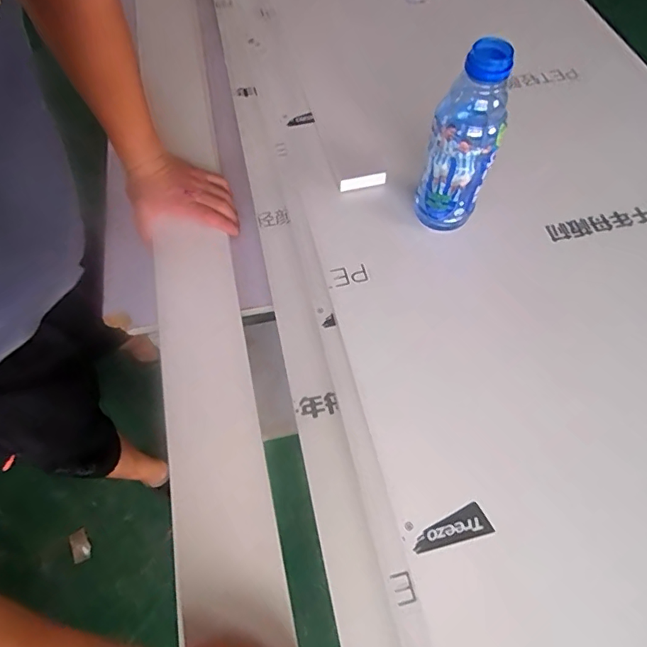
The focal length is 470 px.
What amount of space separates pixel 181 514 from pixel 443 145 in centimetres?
46.0

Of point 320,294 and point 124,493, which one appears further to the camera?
point 124,493

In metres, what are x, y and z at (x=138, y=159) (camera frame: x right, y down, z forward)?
(-0.238, -0.212, 0.610)

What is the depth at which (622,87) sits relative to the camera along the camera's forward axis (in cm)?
75.0

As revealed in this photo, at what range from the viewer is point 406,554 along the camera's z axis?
0.41 metres

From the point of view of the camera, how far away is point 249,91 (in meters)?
0.78

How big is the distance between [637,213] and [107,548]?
1.34 metres

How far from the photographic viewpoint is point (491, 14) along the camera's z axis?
848 mm

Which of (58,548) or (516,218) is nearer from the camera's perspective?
(516,218)

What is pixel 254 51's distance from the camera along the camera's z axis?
0.79 metres

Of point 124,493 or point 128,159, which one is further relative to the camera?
point 124,493

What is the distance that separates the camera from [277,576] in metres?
0.46

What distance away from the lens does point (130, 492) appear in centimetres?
128.5

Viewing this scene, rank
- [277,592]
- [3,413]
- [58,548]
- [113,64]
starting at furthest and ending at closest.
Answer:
[58,548]
[3,413]
[113,64]
[277,592]

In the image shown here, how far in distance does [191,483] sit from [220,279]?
25.0 cm

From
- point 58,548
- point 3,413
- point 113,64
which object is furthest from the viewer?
point 58,548

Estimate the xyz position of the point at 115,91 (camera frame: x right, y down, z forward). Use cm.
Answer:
(-23.5, -26.1, 53.4)

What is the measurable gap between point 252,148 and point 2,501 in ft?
3.58

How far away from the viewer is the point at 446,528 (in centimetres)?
41.8

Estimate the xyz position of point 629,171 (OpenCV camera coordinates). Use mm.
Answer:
(493, -245, 763)

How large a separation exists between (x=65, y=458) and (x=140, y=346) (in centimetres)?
48.3

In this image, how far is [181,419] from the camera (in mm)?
528

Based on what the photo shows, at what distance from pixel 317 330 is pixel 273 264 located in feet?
0.43
